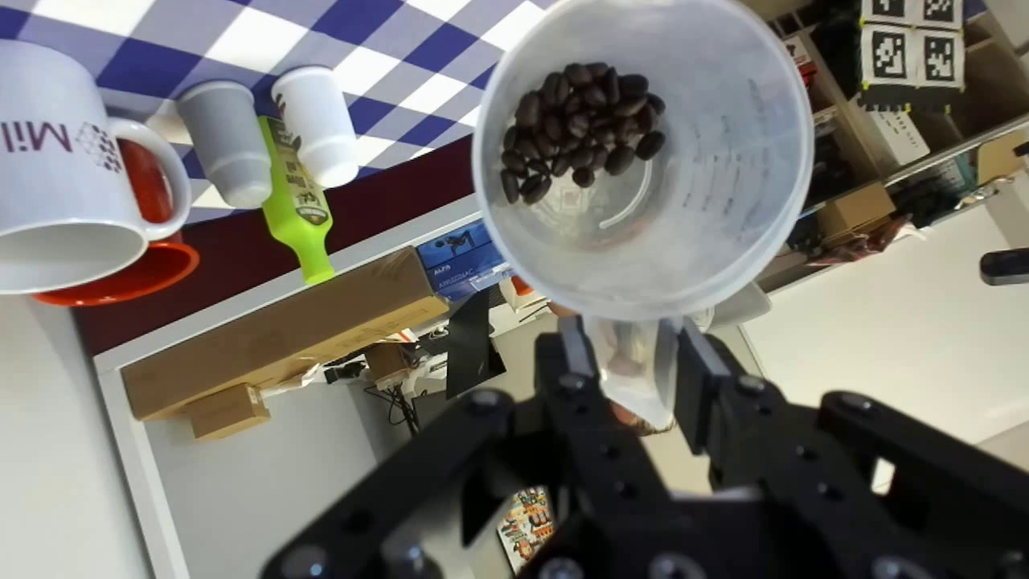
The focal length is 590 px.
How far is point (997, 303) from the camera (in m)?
2.758
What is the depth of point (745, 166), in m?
0.160
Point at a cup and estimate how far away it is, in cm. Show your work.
Location: (305, 91)
Opposite edges: (297, 136), (348, 114)
Size in the image = √((348 - 297)² + (136 - 114)²) = 56 px
True size ≈ 3.4 cm
Distance = focal length · true size / size in the image = 590 · 3.4 / 56 = 35.8 cm
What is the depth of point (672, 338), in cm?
15.5
